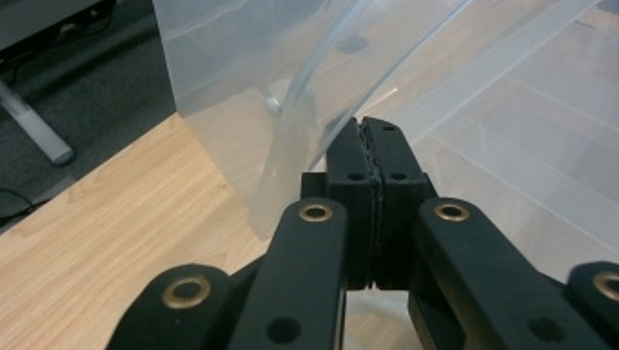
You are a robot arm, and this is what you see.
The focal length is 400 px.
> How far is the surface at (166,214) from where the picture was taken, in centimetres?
around 36.7 cm
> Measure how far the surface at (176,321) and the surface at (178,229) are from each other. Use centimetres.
around 31.5 cm
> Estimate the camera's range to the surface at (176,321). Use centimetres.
around 5.7 cm
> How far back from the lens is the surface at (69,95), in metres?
around 1.618 m
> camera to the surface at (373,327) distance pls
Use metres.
around 0.283 m
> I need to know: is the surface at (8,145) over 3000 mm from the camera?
no
